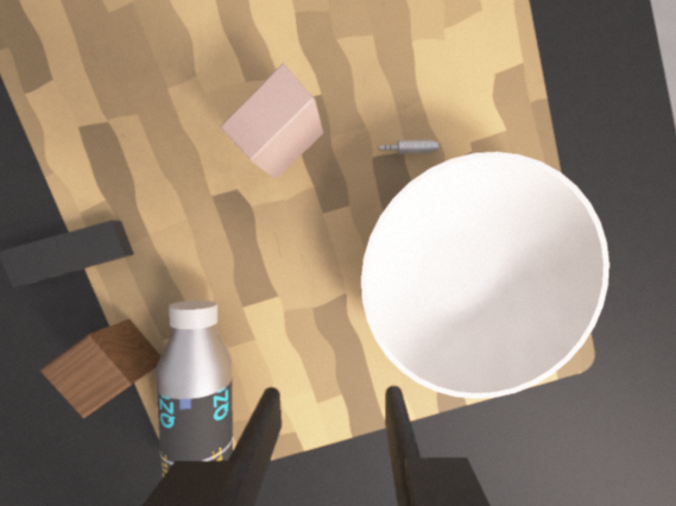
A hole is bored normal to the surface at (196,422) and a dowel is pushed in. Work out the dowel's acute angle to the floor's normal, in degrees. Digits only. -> 24
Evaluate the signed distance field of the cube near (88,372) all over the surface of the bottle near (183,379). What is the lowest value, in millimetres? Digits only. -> 11
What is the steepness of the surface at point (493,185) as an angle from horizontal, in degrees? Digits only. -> 57
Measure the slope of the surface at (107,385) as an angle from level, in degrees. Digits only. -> 0
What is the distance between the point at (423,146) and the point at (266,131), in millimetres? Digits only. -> 110
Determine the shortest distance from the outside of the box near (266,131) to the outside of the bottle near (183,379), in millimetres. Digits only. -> 98
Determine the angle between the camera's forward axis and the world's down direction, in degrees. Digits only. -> 4
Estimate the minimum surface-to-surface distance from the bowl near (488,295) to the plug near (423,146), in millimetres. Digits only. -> 33
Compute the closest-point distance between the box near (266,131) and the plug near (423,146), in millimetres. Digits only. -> 41
